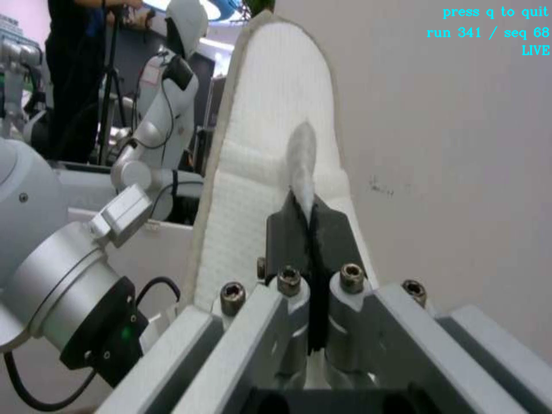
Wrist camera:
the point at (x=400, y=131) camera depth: 119 centimetres
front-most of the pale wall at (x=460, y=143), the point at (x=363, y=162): The pale wall at (x=460, y=143)
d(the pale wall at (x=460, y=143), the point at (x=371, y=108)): 44 centimetres
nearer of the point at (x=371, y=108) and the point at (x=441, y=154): The point at (x=441, y=154)
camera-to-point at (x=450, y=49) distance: 106 centimetres
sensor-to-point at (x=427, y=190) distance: 106 centimetres
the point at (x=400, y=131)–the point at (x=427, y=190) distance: 24 centimetres
